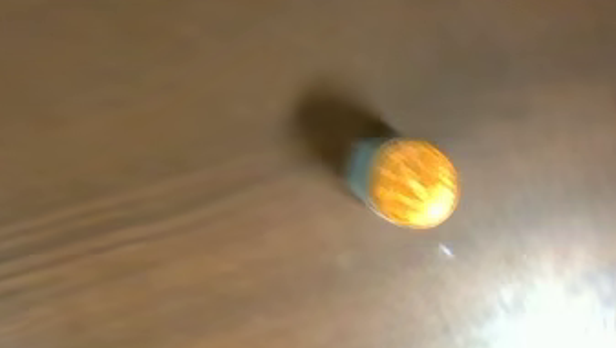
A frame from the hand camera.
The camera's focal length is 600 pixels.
Looking through the camera, the surface at (x=582, y=330) is about 351 mm away.
From where the picture was taken, the surface at (x=287, y=295) is about 326 mm away.
From where the picture was taken, the surface at (x=560, y=239) is about 343 mm away.
The z-distance from the camera to the surface at (x=161, y=341) is 319 mm.
The surface at (x=287, y=295) and the surface at (x=350, y=15) sit about 152 mm from each other.
